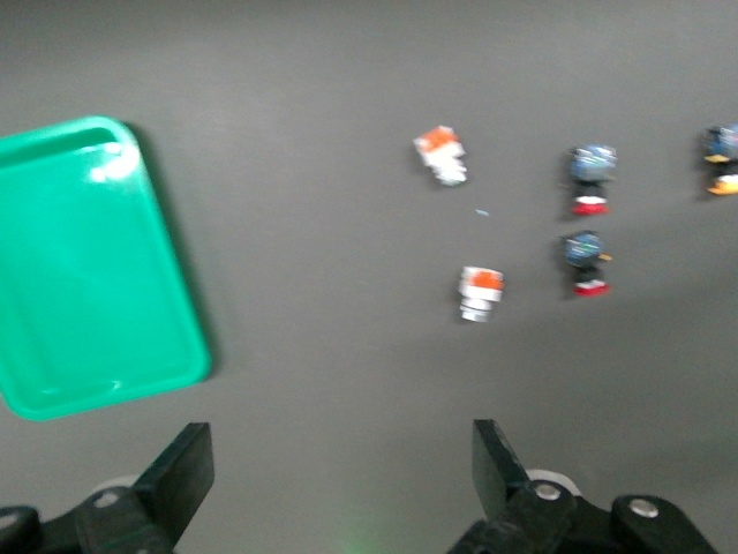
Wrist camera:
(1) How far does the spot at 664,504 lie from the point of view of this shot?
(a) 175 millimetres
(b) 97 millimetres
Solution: (b)
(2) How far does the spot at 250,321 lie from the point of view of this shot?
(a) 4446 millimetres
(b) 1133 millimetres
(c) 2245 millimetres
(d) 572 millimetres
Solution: (d)
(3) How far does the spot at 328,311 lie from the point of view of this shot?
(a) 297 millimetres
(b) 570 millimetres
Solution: (b)
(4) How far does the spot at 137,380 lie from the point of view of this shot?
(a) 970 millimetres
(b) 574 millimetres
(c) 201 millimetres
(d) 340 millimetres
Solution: (b)
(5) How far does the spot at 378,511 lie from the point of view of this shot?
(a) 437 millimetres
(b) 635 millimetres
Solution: (b)
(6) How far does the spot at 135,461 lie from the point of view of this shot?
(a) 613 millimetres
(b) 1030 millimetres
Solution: (a)
